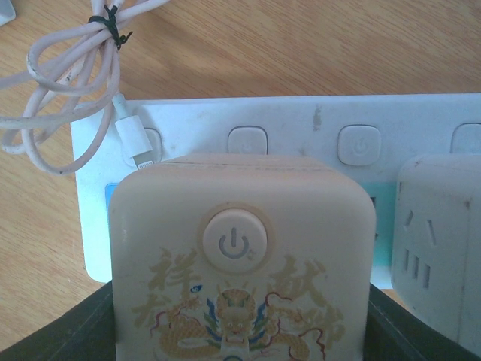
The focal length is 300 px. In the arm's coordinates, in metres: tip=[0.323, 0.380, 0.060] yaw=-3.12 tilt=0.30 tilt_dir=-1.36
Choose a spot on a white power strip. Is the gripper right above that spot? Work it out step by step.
White power strip: pixel (371, 133)
Where the gripper would land: (240, 283)
Offset right in the picture: about 0.047 m
Offset up in the picture: about 0.048 m
Picture right, in the arm's axes = (cos(yaw), sin(yaw)) = (cos(-3.12), sin(-3.12)) = (-1.000, -0.022)
Picture up, in the arm's axes = (-sin(yaw), cos(yaw)) = (0.022, -1.000)
Move = offset right * picture right + offset up * picture up = 0.047 * (-1.000, -0.022) + 0.048 * (0.022, -1.000) = (-0.046, -0.049) m
New position = tip + move = (0.323, 0.380) + (-0.046, -0.049) = (0.277, 0.331) m
Distance to move = sqrt((-0.046)^2 + (-0.049)^2) = 0.067 m
Lined up (within 0.02 m)? 0.067 >= 0.02, so no
